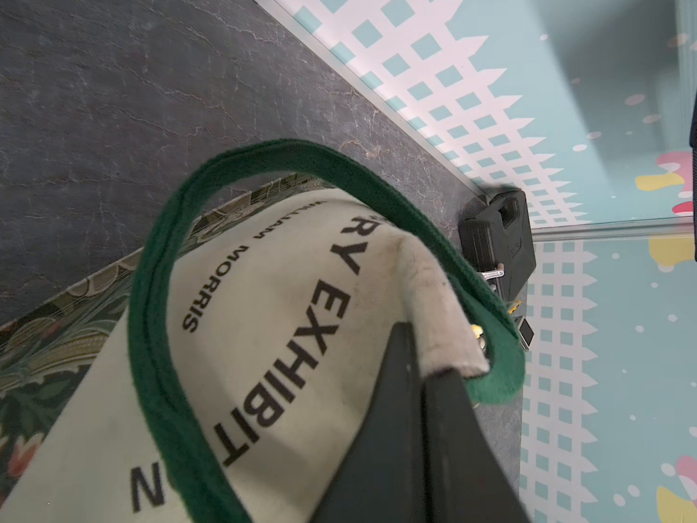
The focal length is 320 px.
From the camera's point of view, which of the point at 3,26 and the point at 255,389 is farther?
the point at 3,26

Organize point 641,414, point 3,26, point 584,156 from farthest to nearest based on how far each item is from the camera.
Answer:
point 641,414 → point 584,156 → point 3,26

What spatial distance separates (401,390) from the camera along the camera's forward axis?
0.069m

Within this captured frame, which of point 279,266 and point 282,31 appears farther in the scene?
point 282,31

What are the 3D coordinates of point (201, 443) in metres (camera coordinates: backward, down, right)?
(-0.091, 0.047, -0.041)

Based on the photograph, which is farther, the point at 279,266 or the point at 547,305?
the point at 547,305

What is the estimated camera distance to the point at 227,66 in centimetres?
31.3

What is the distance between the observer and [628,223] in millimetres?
678

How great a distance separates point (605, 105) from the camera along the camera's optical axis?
398mm

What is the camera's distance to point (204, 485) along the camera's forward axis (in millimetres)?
85

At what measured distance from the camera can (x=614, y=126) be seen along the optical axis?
0.427m

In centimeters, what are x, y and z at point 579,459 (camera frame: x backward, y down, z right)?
(-72.2, 42.3, 52.8)

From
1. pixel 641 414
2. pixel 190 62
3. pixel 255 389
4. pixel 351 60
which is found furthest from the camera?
pixel 641 414

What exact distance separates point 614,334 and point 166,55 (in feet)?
3.009

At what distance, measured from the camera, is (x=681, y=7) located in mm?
281

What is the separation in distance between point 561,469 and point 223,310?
3.094ft

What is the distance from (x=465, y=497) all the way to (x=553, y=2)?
408 mm

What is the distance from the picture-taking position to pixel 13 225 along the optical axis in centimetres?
21.4

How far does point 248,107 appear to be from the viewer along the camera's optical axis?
12.87 inches

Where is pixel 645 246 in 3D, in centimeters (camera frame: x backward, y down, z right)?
(-66.4, -3.2, 64.4)

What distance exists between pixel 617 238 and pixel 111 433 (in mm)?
911

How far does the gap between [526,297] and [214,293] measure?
2.867ft

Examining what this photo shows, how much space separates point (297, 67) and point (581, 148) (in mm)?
442
